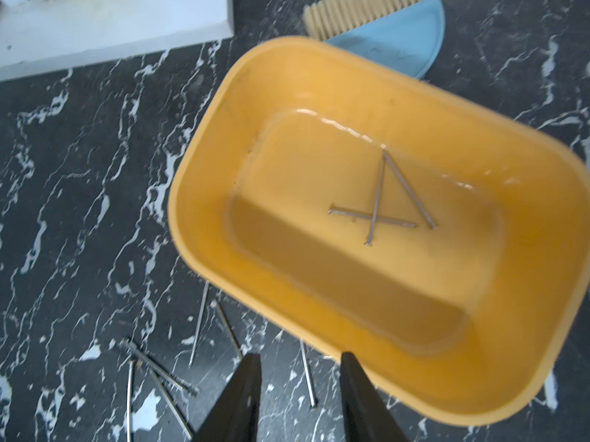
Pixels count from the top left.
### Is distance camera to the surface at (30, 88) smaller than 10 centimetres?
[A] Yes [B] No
[B] No

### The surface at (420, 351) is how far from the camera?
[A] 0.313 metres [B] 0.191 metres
[B] 0.191 metres

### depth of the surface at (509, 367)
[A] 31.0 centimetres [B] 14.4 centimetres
[B] 14.4 centimetres

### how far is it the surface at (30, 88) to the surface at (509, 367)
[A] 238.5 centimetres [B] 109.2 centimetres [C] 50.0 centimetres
[C] 50.0 centimetres

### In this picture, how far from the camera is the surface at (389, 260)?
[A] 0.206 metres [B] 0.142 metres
[A] 0.206 metres

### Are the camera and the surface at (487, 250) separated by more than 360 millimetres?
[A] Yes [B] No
[B] No

